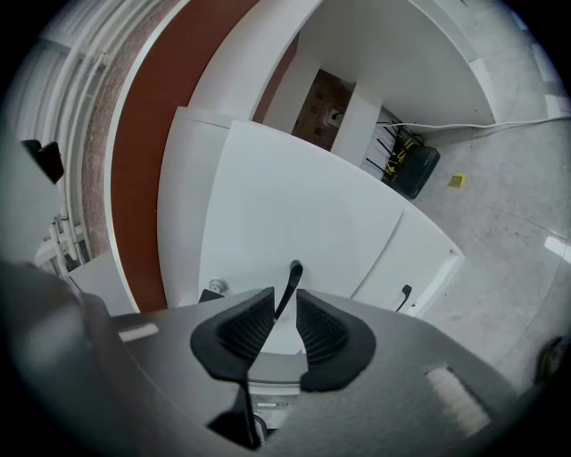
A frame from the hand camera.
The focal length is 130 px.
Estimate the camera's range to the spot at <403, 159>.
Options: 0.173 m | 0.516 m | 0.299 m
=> 0.516 m
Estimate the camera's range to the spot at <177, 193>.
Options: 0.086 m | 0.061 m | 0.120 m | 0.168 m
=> 0.120 m
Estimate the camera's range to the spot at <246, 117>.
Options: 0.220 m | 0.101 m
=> 0.101 m
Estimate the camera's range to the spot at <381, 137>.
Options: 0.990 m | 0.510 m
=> 0.510 m
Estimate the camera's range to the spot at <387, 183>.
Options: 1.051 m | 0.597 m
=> 0.597 m
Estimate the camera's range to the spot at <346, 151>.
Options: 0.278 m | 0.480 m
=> 0.480 m
